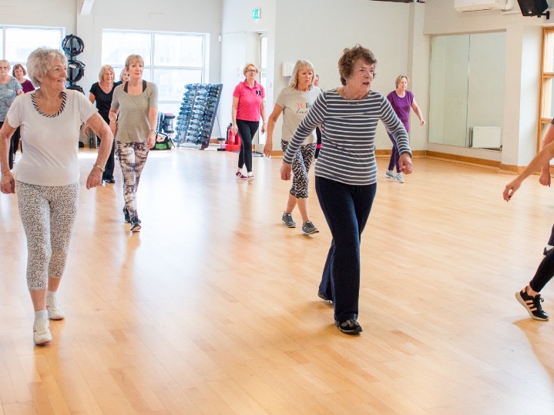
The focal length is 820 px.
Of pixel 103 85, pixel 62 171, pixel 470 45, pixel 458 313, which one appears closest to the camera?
pixel 62 171

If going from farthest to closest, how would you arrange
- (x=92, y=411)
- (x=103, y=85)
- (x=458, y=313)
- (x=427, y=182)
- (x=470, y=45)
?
1. (x=470, y=45)
2. (x=427, y=182)
3. (x=103, y=85)
4. (x=458, y=313)
5. (x=92, y=411)

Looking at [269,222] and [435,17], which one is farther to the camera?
[435,17]

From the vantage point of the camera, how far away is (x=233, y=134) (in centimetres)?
1520

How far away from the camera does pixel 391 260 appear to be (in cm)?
625

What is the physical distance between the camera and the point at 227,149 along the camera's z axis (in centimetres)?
1545

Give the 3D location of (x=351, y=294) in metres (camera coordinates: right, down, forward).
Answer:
(0.40, 0.46, 4.42)

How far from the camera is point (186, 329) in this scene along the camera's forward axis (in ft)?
14.6

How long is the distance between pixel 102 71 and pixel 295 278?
465 centimetres

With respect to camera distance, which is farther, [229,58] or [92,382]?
[229,58]

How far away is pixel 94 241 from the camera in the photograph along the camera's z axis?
6.73m

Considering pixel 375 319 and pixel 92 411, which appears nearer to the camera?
pixel 92 411

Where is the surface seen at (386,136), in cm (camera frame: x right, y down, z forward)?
(210, -136, 1568)

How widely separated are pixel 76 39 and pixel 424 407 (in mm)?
13803

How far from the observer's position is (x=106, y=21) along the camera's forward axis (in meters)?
16.5

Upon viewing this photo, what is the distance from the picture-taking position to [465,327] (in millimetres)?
4584

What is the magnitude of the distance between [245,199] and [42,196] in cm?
537

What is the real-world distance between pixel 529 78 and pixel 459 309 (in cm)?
891

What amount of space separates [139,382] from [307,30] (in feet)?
37.7

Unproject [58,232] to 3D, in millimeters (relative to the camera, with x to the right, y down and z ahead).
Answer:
(-1097, 121, 4153)

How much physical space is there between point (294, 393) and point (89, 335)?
1270mm

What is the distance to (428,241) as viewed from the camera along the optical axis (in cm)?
704

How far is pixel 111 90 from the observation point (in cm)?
964
